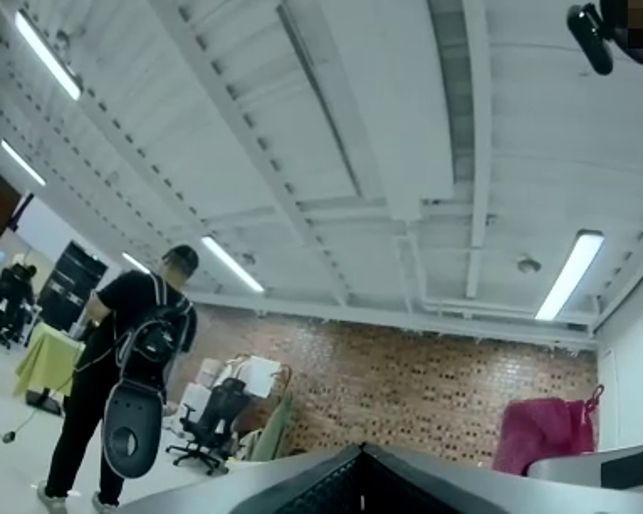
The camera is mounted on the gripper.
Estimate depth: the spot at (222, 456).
Close to 2.396 m.
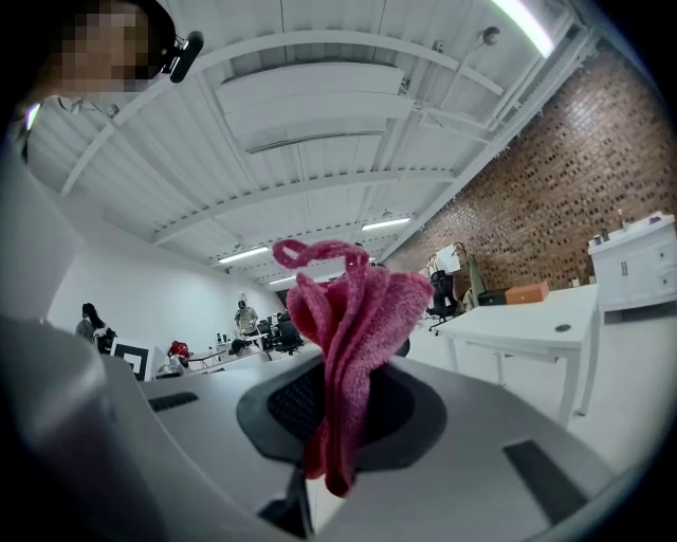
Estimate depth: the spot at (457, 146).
Close to 1.865 m.
